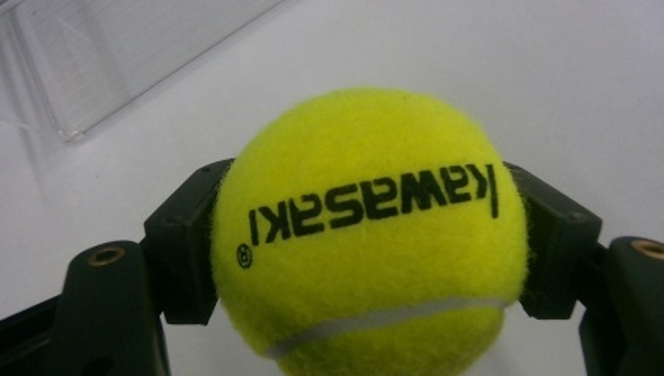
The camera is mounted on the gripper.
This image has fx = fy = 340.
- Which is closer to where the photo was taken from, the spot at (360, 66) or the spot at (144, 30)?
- the spot at (360, 66)
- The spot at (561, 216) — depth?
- 71 mm
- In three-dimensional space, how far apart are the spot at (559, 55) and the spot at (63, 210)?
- 276 mm
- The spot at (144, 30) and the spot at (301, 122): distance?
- 196 mm
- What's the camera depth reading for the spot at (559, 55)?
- 164 mm
